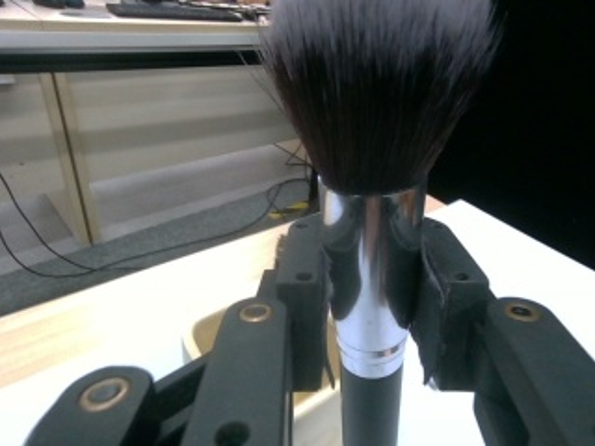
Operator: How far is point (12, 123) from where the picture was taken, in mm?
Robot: Its depth is about 1156mm.
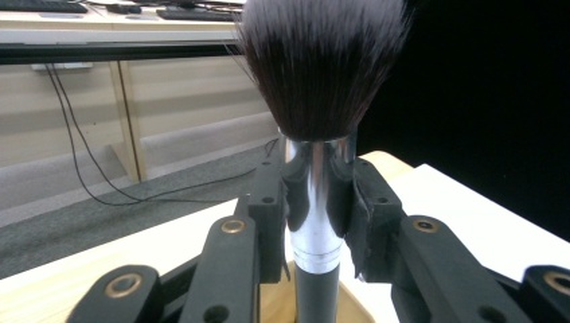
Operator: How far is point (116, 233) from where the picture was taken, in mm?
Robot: Its depth is about 1177mm.
